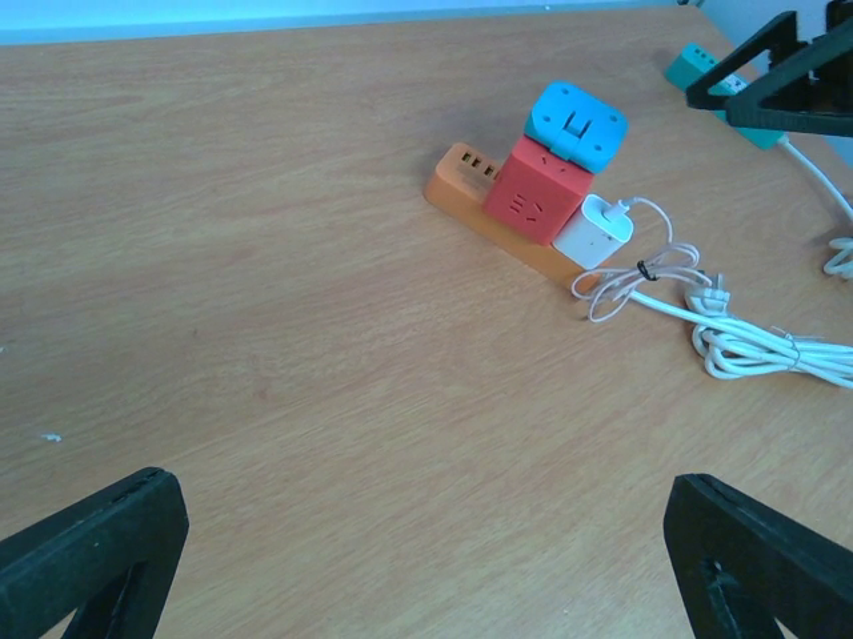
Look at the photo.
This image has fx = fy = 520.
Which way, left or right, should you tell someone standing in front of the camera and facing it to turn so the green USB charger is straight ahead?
left

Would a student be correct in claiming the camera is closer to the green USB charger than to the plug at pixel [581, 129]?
no

